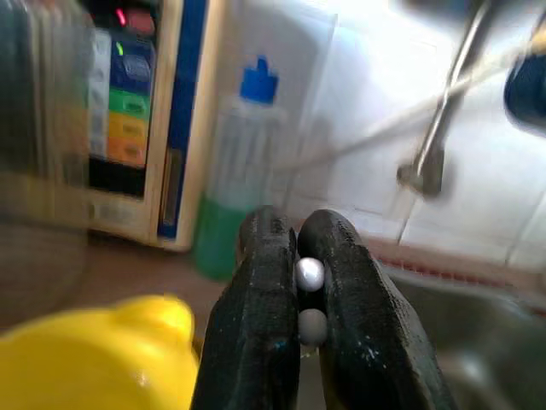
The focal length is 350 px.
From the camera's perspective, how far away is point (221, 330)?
0.06 m

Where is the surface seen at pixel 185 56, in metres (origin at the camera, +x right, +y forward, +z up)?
(-0.068, 0.259, 0.112)

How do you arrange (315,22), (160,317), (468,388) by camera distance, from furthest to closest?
(468,388), (315,22), (160,317)

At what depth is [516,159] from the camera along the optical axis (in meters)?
0.49

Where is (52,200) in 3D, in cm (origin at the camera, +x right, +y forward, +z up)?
(-15.2, 23.1, 0.3)

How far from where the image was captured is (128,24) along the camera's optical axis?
249 millimetres

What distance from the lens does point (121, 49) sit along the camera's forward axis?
0.26 metres

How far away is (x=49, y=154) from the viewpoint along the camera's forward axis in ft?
0.71

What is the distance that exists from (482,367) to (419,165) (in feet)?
1.01

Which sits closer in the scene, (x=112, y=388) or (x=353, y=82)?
(x=112, y=388)

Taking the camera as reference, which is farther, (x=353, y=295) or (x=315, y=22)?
(x=315, y=22)

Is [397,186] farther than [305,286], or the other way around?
[397,186]

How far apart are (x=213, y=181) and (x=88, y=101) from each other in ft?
0.38

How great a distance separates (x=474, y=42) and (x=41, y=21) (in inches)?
17.85

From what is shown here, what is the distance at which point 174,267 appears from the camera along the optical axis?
33.4cm

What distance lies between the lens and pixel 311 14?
0.42 metres

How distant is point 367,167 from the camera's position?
49.1 cm

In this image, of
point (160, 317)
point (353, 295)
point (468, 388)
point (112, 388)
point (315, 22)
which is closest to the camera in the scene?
point (353, 295)

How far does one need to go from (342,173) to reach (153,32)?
318 millimetres

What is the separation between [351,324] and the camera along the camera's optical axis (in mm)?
59

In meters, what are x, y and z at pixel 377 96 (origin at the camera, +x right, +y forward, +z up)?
(0.137, 0.455, 0.143)

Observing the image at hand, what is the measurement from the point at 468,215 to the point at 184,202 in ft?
1.46

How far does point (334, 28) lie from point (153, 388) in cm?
42.7
